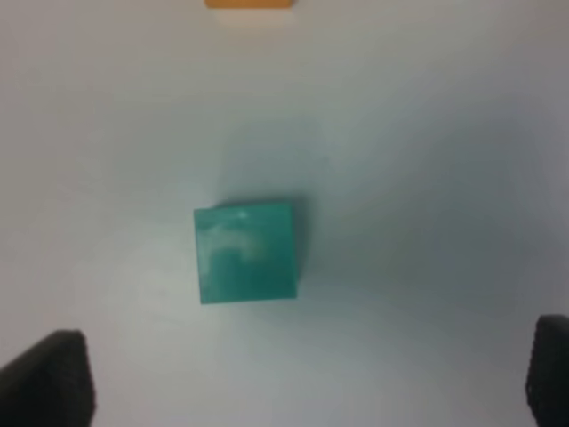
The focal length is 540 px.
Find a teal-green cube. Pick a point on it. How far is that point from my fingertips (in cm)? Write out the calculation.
Where the fingertips would meet: at (297, 349), depth ≈ 12.0 cm
Teal-green cube: at (245, 253), depth ≈ 22.3 cm
Ahead = object depth − fingertip depth = 22.3 − 12.0 = 10.3 cm
Right of the fingertips ≈ -1.9 cm
Down from the fingertips ≈ -1.4 cm
Total distance = √(ahead² + right² + down²) = √(10.3² + (-1.9)² + (-1.4)²) = 10.6 cm
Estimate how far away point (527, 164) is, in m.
0.263
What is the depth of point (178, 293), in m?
0.264
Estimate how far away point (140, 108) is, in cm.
26.7
